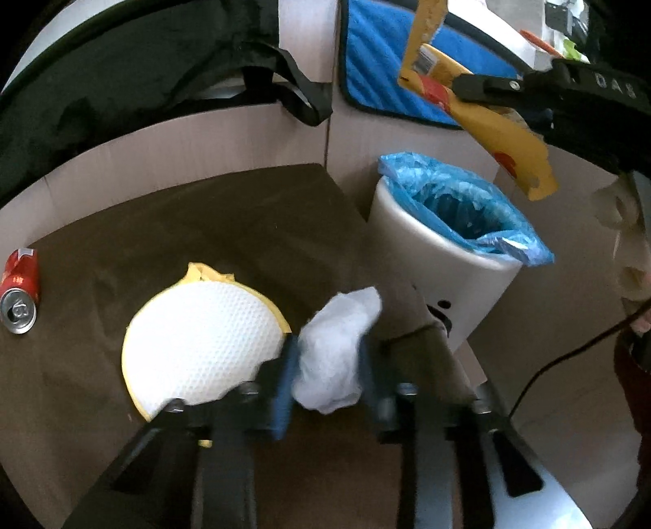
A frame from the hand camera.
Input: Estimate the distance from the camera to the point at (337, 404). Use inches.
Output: ~4.4 inches.
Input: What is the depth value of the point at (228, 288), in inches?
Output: ~5.8 inches.
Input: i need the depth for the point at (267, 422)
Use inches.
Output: ~2.5 inches.
